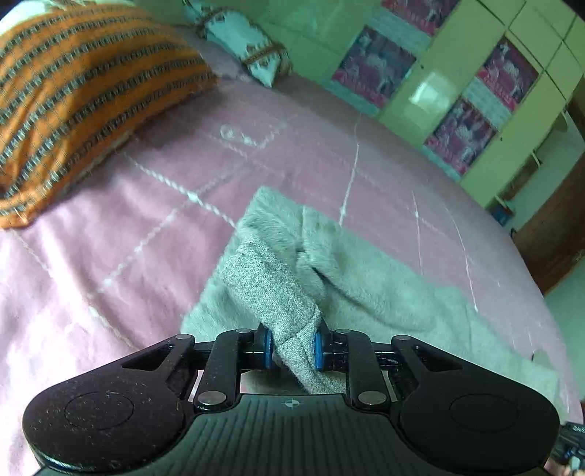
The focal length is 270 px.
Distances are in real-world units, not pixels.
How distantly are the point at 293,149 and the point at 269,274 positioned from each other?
0.328m

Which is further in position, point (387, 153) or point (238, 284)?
point (387, 153)

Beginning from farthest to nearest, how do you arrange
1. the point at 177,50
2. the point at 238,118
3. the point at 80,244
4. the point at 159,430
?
the point at 238,118 > the point at 177,50 > the point at 80,244 > the point at 159,430

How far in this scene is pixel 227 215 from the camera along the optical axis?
0.252 meters

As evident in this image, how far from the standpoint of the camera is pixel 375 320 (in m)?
0.200

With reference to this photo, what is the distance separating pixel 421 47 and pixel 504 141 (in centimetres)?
85.7

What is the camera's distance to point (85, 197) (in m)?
0.175

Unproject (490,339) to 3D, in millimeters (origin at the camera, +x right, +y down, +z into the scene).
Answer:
(287, 120, 303)

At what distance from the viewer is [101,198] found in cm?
18.4

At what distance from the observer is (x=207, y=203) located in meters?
0.246

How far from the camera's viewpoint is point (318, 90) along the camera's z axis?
932mm

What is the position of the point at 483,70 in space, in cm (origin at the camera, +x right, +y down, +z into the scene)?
(123.2, -118.5, 112.0)

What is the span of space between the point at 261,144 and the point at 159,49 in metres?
0.208

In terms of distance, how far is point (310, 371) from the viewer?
0.393ft

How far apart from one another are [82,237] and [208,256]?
3.99 inches

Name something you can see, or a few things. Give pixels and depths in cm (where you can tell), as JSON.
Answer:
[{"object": "pink quilted bedspread", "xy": [110, 256], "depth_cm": 16.0}, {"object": "grey pants", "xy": [384, 289]}]

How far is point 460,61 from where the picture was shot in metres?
1.147
